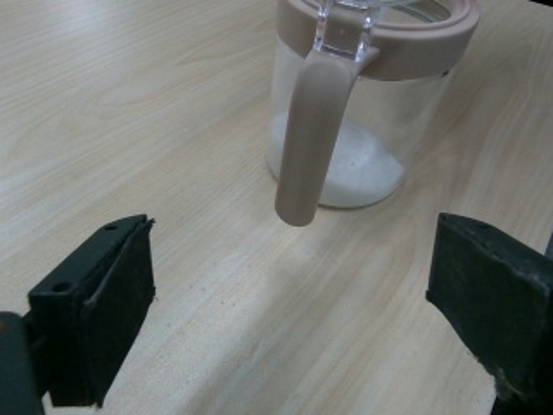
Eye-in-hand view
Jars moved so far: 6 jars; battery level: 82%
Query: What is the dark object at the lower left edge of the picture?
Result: A gripper jaw
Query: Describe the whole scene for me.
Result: A clear container with a pinkish-beige rim and handle stands on a light wood-grain surface, with some white material in the bottom. Two dark gripper jaws reach in from the lower left and lower right, with empty surface between them.
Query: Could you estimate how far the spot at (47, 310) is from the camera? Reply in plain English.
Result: Close to 6.2 cm.
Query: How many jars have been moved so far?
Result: So far, 6 jars have been moved.
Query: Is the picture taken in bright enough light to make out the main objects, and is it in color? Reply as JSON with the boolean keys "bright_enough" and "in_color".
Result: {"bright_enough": true, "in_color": true}
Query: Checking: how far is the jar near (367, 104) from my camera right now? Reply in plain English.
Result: I'd estimate 15.1 cm.
